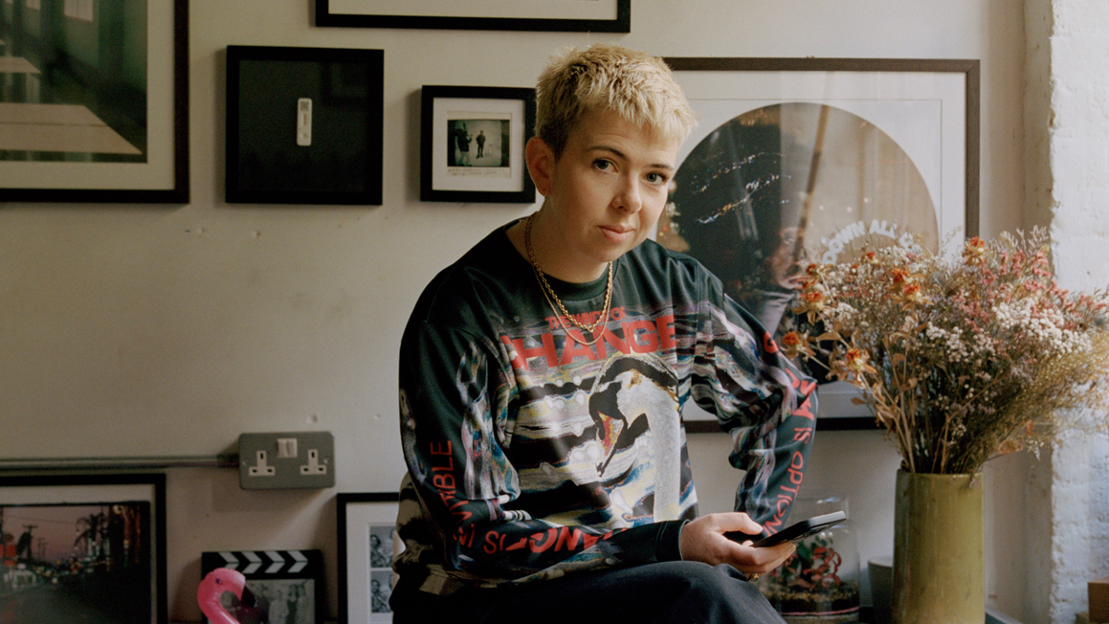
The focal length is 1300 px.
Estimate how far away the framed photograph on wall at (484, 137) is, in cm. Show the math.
Endpoints: (477, 87), (477, 202)
Real span ≈ 21.8 cm
Apparent span = 202 − 87 = 115 px
Distance = focal length × real span / apparent span = 1300 × 21.8 / 115 = 246.4 cm
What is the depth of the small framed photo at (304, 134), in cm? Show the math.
Endpoints: (304, 47), (304, 203)
Real span ≈ 29.3 cm
Apparent span = 203 − 47 = 156 px
Distance = focal length × real span / apparent span = 1300 × 29.3 / 156 = 244.2 cm
